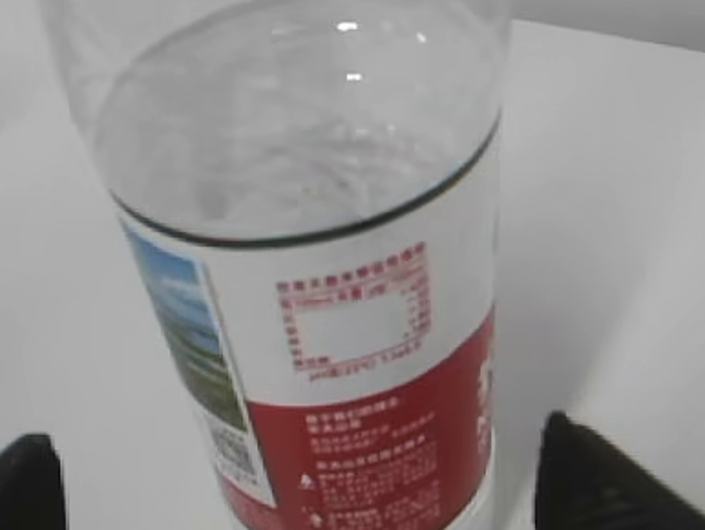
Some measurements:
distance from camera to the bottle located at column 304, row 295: 0.129 m
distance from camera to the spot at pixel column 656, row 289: 0.274 m
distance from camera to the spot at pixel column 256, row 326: 0.134 m
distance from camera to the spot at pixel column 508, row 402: 0.250 m
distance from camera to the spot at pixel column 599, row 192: 0.308 m
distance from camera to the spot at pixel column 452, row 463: 0.173 m
